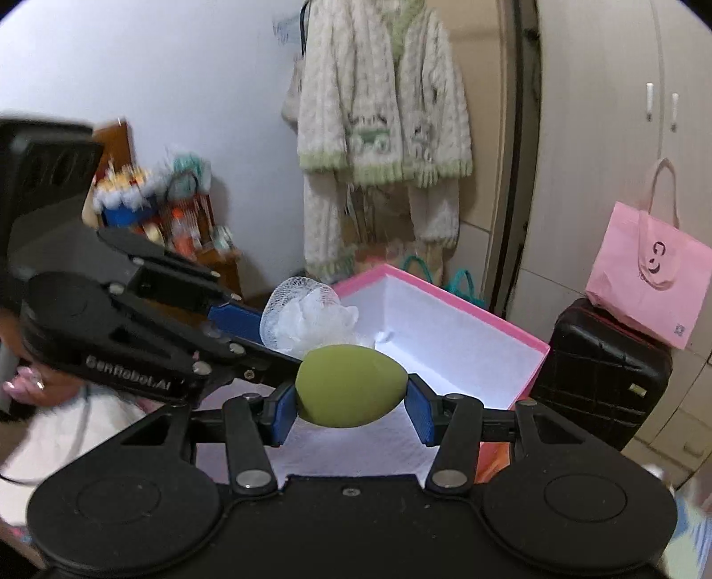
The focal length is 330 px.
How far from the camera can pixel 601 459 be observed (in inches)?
1.95

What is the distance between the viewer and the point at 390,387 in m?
0.132

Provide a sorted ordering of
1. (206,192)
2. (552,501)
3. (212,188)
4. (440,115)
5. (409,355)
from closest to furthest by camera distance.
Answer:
(552,501) → (409,355) → (440,115) → (206,192) → (212,188)

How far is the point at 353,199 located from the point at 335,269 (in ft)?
1.874

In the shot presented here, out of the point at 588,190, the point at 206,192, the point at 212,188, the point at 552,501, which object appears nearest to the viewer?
the point at 552,501

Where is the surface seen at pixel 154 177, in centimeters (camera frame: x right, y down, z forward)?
(-69.2, -46.7, 96.8)

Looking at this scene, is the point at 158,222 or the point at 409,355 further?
the point at 158,222

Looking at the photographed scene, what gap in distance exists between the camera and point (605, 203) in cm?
64.8

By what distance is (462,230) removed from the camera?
1198mm

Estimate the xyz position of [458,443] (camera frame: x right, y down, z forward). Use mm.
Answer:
(25, 31, 70)

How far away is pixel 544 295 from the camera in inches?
35.61

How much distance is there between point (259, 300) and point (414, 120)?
44.15 inches

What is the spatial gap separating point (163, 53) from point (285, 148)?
722 mm

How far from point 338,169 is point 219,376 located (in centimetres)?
86.5

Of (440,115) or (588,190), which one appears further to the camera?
(440,115)

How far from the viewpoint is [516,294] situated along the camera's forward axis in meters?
0.987

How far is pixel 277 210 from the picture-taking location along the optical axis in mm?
1474

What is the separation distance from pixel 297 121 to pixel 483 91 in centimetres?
81.2

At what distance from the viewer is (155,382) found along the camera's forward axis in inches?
4.01

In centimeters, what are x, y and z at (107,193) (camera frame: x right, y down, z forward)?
(-80.8, -38.3, 84.4)

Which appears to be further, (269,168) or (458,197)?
(269,168)

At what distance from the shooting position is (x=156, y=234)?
102.5cm

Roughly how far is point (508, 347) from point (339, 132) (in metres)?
0.720
